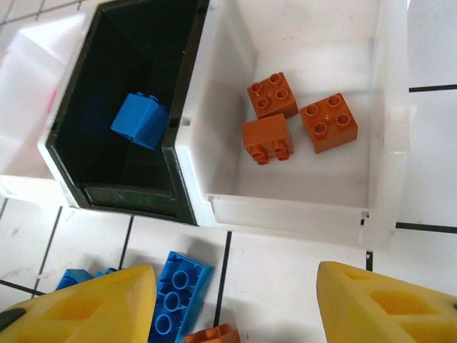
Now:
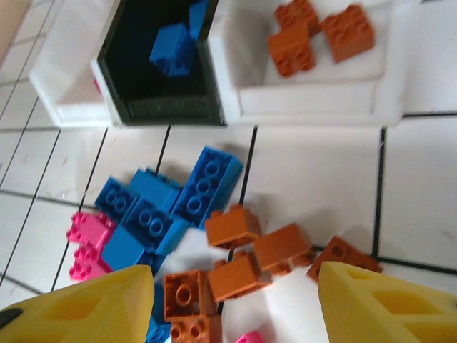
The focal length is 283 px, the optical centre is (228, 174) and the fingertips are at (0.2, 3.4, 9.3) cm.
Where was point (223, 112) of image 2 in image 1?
[194, 216]
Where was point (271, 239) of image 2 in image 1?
out of view
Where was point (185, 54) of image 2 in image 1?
[150, 131]
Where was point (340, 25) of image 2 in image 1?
[321, 114]
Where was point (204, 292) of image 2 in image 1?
out of view
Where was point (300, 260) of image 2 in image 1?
out of view
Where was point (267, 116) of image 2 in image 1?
[243, 225]
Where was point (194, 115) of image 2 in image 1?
[162, 212]
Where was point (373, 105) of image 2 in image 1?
[362, 231]
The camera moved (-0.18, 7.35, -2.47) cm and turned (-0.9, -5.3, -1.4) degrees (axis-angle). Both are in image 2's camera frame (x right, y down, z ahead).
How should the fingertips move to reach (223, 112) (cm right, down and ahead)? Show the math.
Match in image 1: (194, 216)
Lens distortion: small
With the camera's turn undone = (194, 216) rotated by (0.9, 5.3, 1.4) degrees = (219, 211)
Disparity in y = 211 - 112 = 99 px
Pixels from centre = 211 - 174 = 37 px
Depth = (focal length * move down - pixels from centre * move ahead) / disparity = (283 * 7.35 - 37 * (-2.47)) / 99 = (2080.05 - (-91.39)) / 99 = 2171.44 / 99 = 21.9 cm
Right of the camera = (x - centre x) * depth / focal length = (223 - 228) * 21.9 / 283 = -0.4 cm
Down from the camera = (y - centre y) * depth / focal length = (112 - 174) * 21.9 / 283 = -4.8 cm
Offset = (right, down, depth) - fingertips = (-0.4, -4.8, 21.9) - (0.2, 3.4, 9.3) = (-0.6, -8.2, 12.6) cm
Between the fingers? no
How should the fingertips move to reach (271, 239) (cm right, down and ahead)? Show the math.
Match in image 1: out of view, so can't triangulate
Depth by eye: about 17.8 cm
Right of the camera = (x - centre x) * depth / focal length = (271 - 228) * 17.8 / 283 = 2.7 cm
Down from the camera = (y - centre y) * depth / focal length = (239 - 174) * 17.8 / 283 = 4.1 cm
Offset = (right, down, depth) - fingertips = (2.7, 4.1, 17.8) - (0.2, 3.4, 9.3) = (2.5, 0.7, 8.5) cm
Between the fingers? no
